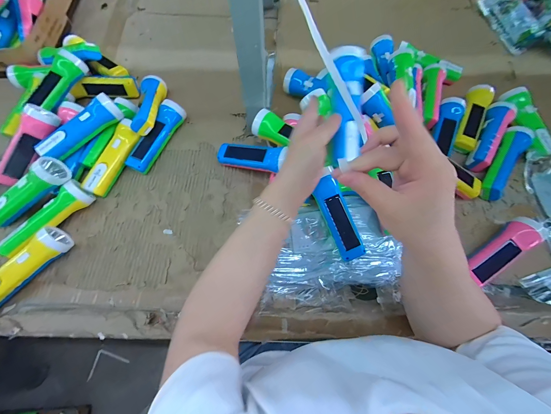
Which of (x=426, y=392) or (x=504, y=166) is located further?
(x=504, y=166)

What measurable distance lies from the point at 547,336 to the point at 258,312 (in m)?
0.460

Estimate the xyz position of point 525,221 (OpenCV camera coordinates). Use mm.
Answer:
(426, 25, 417)

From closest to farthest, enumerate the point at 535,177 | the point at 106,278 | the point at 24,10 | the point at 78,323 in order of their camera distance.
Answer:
the point at 78,323, the point at 106,278, the point at 535,177, the point at 24,10

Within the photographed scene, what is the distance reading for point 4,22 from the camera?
21.94 inches

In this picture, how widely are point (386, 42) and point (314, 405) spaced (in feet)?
2.316

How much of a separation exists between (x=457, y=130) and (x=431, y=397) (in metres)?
0.496

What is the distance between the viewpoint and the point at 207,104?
57.5cm

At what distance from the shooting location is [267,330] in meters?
0.403

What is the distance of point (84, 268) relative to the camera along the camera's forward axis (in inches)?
17.57

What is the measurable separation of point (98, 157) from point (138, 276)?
0.820 ft

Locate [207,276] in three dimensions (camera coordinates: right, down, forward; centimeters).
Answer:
(-8.4, 8.5, 30.3)

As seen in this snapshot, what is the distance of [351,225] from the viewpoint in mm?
415

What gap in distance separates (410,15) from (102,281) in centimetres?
115.4

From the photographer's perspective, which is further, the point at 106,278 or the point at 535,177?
the point at 535,177

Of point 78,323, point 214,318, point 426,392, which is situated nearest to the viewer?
point 426,392

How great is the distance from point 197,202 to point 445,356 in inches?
17.28

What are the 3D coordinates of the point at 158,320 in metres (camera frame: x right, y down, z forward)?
(-0.195, 0.189, 0.407)

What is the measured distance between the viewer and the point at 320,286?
424 mm

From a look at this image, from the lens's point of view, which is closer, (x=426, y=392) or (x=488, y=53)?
(x=426, y=392)

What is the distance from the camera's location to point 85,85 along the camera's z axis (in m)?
0.551

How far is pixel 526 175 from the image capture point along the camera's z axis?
0.484 m

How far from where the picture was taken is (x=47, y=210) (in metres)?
0.440
